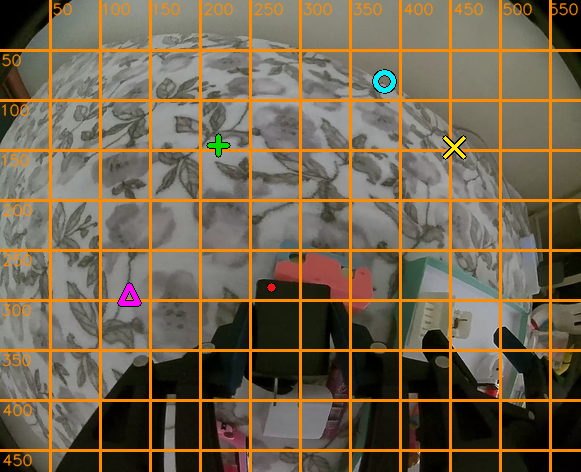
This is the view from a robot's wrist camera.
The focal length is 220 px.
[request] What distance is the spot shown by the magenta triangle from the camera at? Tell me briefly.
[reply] The depth is 13.9 cm.
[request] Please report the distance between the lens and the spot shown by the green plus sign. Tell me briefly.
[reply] Approximately 17.8 cm.
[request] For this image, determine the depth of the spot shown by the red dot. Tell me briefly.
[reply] Somewhere near 11.9 cm.
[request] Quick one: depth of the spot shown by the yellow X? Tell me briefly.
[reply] I'd estimate 25.3 cm.
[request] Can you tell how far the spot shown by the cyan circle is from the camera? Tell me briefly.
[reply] 25.8 cm or so.
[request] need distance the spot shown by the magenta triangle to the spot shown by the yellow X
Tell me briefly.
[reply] It comes to 44.6 cm.
